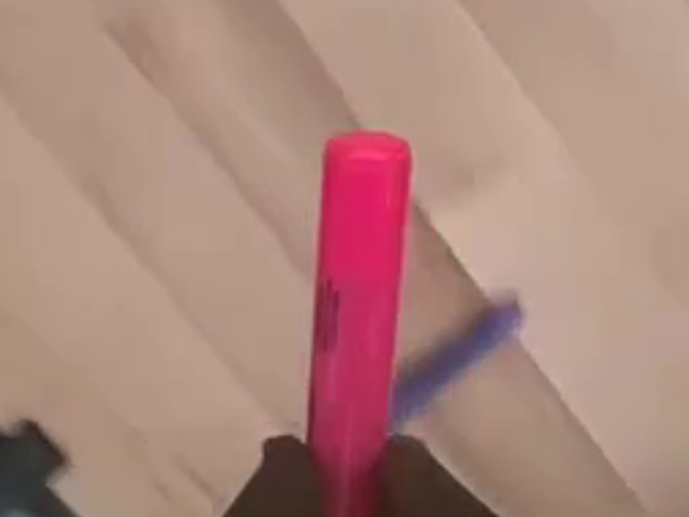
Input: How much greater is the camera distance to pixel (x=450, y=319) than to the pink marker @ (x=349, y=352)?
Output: 212 millimetres
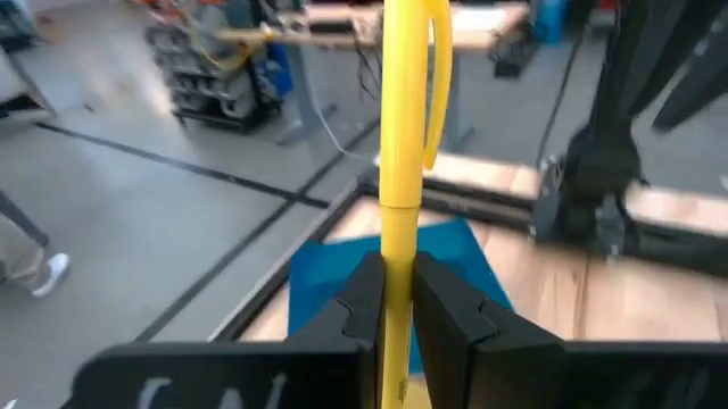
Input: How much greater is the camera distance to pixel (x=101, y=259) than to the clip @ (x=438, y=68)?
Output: 1929 millimetres
